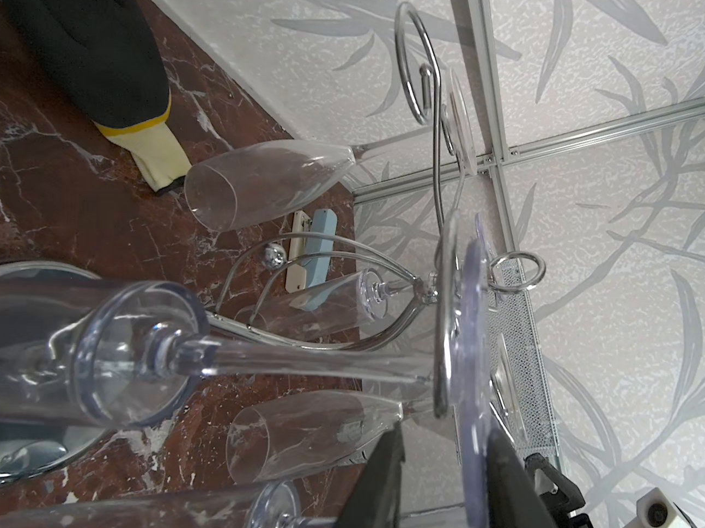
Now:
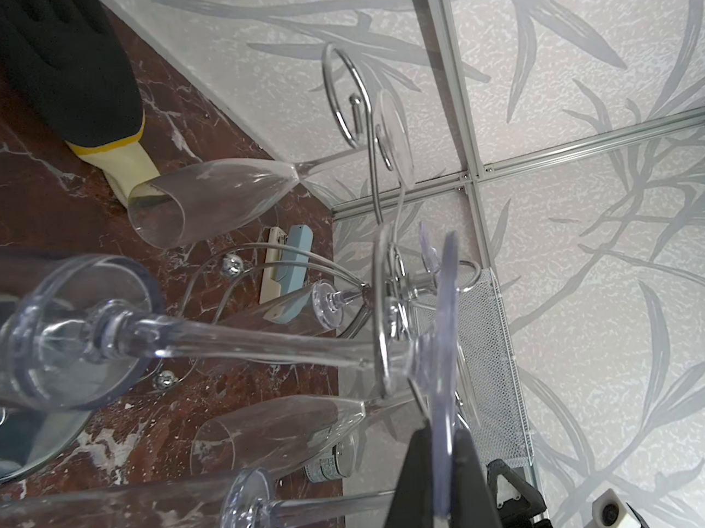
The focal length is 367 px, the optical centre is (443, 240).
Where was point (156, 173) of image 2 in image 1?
[184, 156]
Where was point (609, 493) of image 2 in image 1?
[656, 493]
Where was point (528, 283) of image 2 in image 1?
[553, 271]
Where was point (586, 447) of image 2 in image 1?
[612, 438]
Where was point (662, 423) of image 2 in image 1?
[692, 416]
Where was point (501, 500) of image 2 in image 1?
[537, 494]
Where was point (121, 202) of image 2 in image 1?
[150, 184]
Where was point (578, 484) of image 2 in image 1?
[604, 475]
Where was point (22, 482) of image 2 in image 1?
[64, 469]
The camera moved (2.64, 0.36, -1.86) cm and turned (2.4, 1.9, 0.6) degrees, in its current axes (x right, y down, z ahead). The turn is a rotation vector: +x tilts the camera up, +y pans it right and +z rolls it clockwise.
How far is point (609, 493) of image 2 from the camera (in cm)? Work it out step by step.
Same point in image 1: (656, 493)
Lens distortion: small, but non-square pixels can throw off triangulation
Depth: about 35.3 cm
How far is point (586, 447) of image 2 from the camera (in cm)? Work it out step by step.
Same point in image 1: (612, 438)
Lens distortion: small, but non-square pixels can throw off triangulation
Depth: about 72.4 cm
